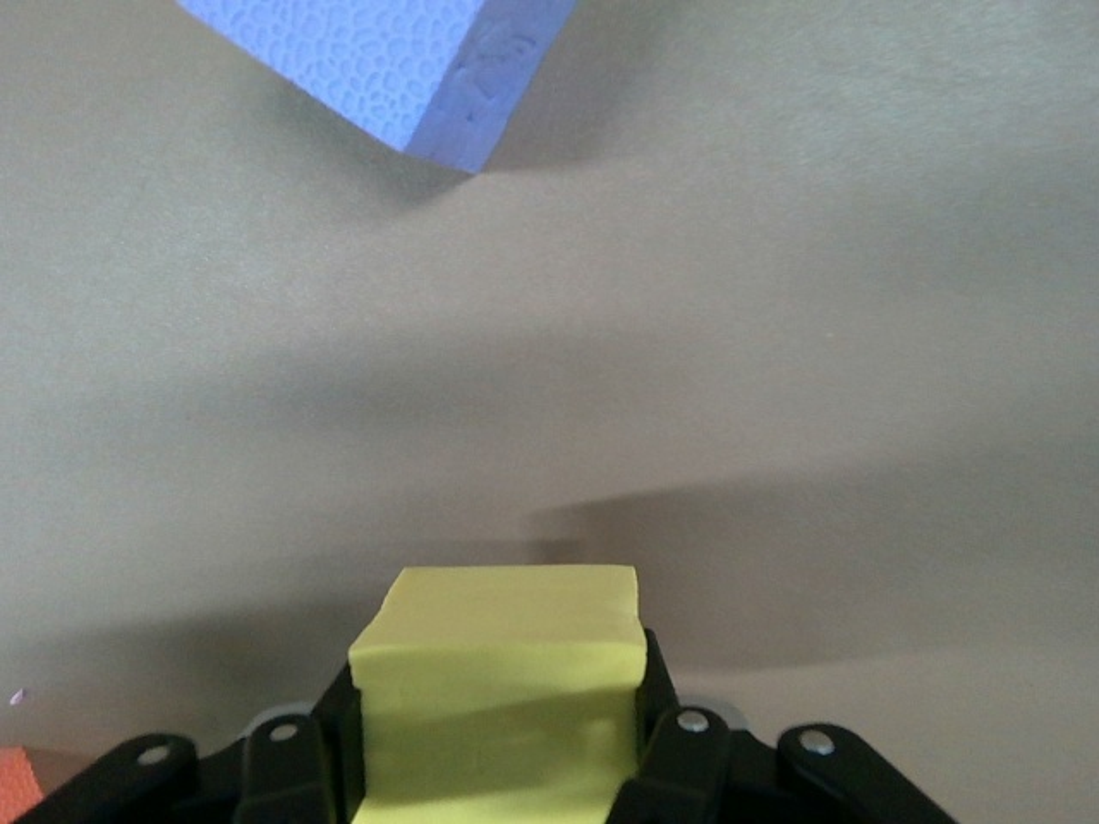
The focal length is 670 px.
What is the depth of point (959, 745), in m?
0.225
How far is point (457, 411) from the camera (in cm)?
22.1
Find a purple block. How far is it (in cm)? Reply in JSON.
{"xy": [433, 76], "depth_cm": 13.7}
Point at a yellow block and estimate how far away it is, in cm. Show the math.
Pixel: (498, 673)
Edge pixels: (363, 694), (634, 694)
Span in the image = 634 - 363 = 271 px
Real span ≈ 5.1 cm
Depth = focal length · real span / span in the image = 670 · 5.1 / 271 = 12.6 cm
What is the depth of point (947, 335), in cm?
19.2
